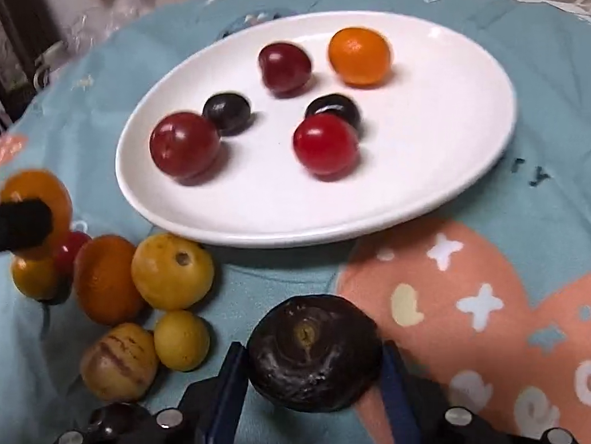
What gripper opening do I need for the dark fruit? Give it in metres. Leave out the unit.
0.045
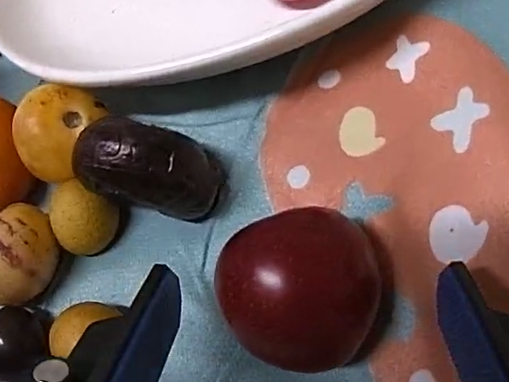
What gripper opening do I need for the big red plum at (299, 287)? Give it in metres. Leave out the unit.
0.041
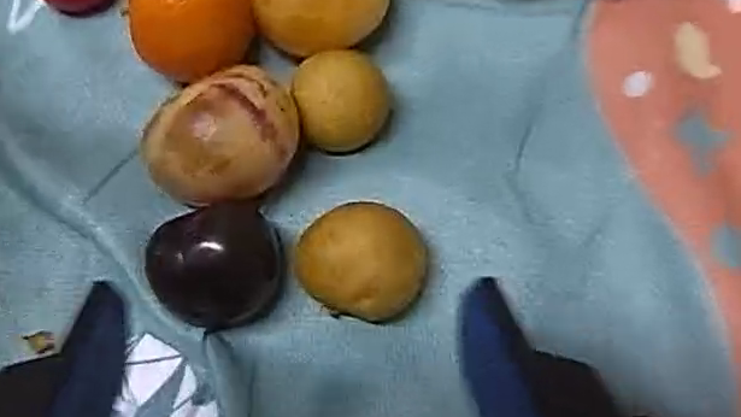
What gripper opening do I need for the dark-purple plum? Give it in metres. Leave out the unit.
0.032
